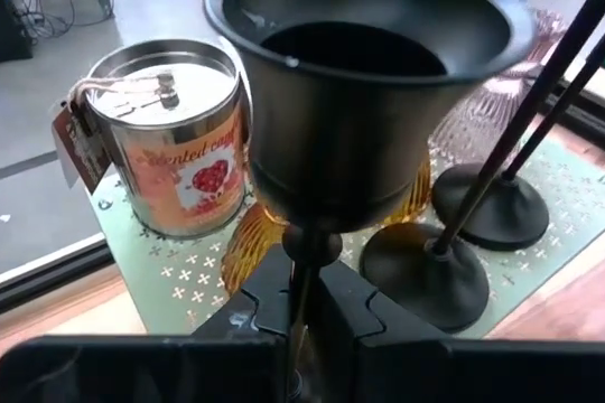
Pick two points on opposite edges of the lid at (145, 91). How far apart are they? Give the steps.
True span ≈ 6.7 cm
Edge pixels: (91, 95), (233, 87)
Apparent span = √((233 − 91)² + (95 − 87)²) = 142 px
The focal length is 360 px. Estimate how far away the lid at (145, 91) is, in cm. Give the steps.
Depth = focal length × true span ÷ apparent span = 360 × 6.7 ÷ 142 = 17.0 cm
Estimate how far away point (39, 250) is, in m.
1.443
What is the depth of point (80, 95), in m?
0.170
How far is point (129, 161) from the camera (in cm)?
17.8
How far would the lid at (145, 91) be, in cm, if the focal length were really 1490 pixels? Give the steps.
Depth = focal length × true span ÷ apparent span = 1490 × 6.7 ÷ 142 = 70.3 cm
